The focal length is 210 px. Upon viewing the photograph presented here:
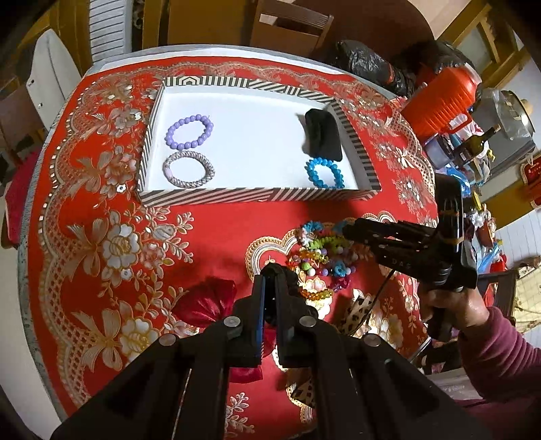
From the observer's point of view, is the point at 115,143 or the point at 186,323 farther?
the point at 115,143

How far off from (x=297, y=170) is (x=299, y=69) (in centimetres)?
38.6

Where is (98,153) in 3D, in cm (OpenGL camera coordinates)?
(-24.1, 10.3, -20.3)

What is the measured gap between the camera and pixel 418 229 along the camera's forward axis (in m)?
0.229

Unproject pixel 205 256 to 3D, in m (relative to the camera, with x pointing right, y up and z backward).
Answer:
(-0.069, -0.031, -0.210)

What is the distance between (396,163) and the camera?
410 millimetres

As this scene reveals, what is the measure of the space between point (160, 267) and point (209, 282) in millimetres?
54

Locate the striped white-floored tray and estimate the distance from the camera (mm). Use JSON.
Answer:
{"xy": [257, 196], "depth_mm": 234}

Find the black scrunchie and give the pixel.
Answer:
[279, 272]

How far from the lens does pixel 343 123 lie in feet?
1.135

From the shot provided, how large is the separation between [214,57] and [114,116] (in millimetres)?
290

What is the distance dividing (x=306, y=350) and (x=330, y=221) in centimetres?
22.9

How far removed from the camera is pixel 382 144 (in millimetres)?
420

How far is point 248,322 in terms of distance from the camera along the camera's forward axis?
0.082 metres

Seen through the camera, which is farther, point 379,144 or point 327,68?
point 327,68

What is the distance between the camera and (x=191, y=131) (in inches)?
10.11

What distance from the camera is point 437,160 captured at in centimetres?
42.7

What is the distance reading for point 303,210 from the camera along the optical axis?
27.0 cm

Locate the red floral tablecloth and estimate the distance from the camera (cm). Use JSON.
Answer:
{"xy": [216, 233], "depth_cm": 22.3}
